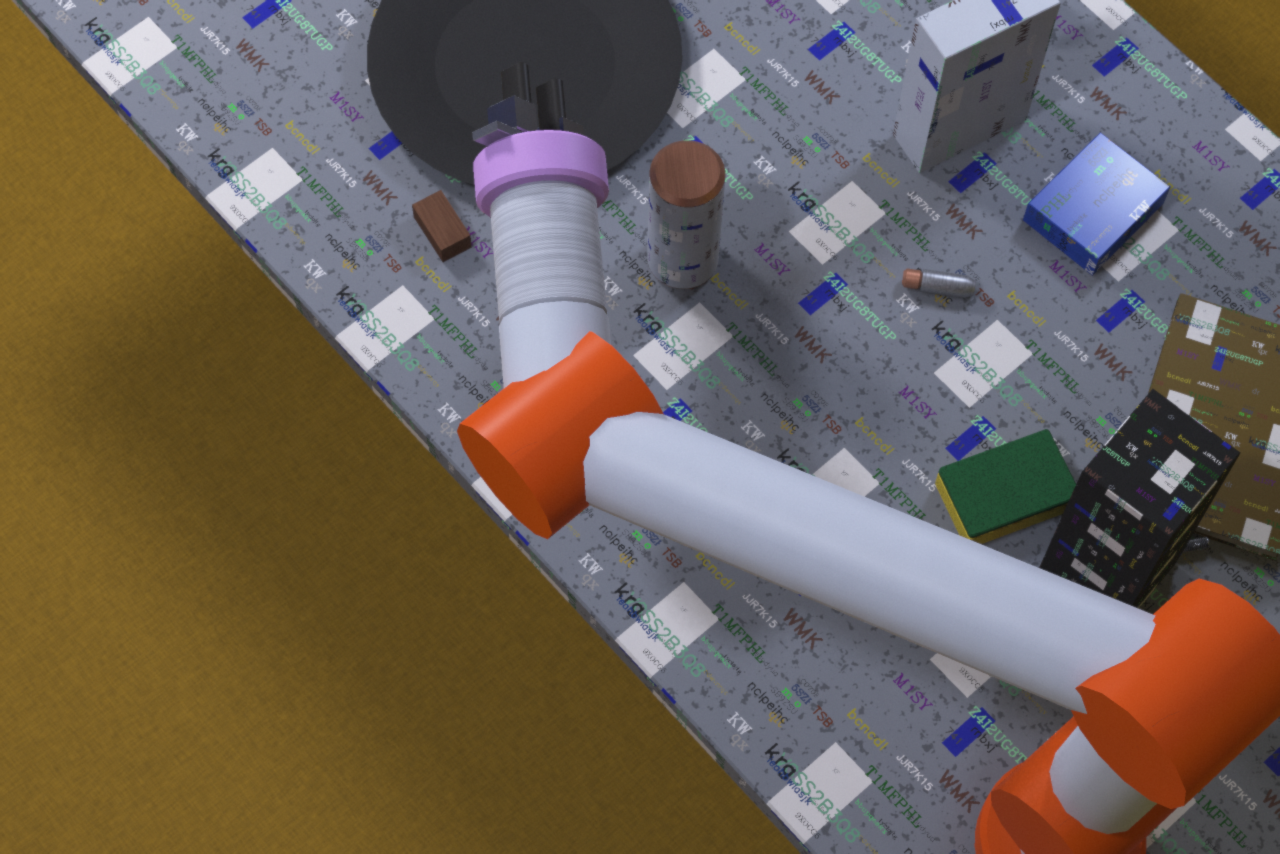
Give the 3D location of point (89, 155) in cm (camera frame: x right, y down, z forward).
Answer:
(-58.0, -28.6, 262.0)

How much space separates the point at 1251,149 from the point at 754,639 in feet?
1.81

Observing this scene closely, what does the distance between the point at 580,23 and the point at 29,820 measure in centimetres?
95.0

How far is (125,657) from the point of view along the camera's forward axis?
239.8cm

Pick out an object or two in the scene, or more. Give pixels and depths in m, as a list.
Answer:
- sponge (1006, 487): 1.753 m
- plate (474, 40): 1.925 m

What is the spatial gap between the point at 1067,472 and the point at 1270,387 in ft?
0.56

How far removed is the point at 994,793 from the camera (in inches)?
61.13

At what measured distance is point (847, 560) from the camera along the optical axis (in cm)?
136.1

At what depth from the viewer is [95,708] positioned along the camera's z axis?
237.7 centimetres

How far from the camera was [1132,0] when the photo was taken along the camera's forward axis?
2.71 m

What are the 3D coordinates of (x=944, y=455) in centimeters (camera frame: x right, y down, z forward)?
(21.9, 2.1, 179.3)

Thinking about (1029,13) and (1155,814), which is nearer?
(1155,814)

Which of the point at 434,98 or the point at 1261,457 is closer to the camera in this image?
the point at 1261,457

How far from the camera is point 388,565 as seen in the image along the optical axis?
96.00 inches

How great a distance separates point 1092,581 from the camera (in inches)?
66.28

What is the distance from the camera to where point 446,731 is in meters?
2.37

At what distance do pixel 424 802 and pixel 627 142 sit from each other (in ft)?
2.49

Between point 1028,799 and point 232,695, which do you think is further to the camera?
point 232,695
